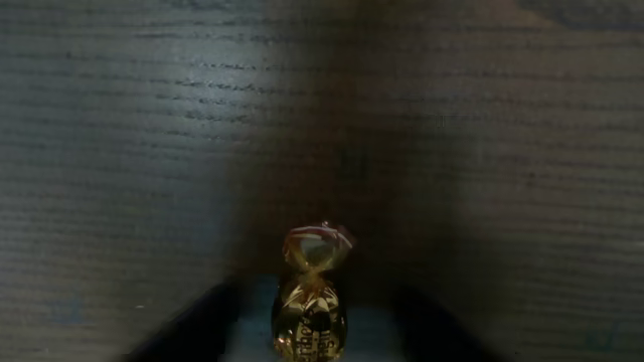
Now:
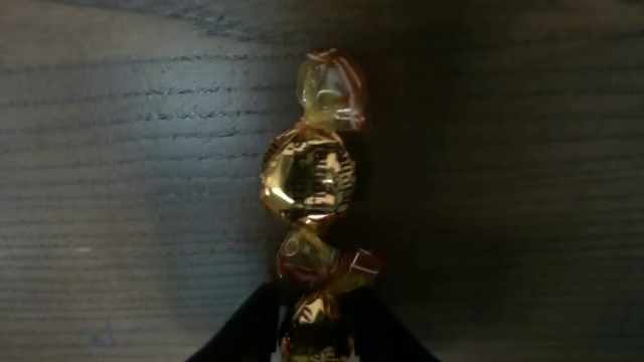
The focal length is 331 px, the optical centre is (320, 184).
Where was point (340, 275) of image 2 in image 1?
moved
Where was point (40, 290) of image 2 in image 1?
[584, 271]
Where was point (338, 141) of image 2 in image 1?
moved
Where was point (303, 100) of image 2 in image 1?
moved
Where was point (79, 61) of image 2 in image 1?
out of view
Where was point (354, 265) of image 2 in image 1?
moved
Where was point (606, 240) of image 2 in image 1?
out of view
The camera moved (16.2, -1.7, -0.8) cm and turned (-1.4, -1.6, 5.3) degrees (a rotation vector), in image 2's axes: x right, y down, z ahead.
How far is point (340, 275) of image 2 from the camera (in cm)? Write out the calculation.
Same point in image 1: it moved, so can't triangulate
Depth ≈ 8.1 cm
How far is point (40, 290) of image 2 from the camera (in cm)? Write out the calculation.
Same point in image 1: (584, 271)
Lens distortion: small
Corrected for the turn = (584, 271) rotated by (1.4, 1.6, -5.3) degrees = (605, 239)
Parallax in x = 605 − 40 = 565 px
Pixels from centre = 605 − 320 = 285 px
Depth = (focal length × move right − pixels from centre × move ahead) ÷ parallax = (331 × 16.2 − 285 × (-0.8)) ÷ 565 = (5362.2 − (-228)) ÷ 565 = 5590.2 ÷ 565 = 9.9 cm
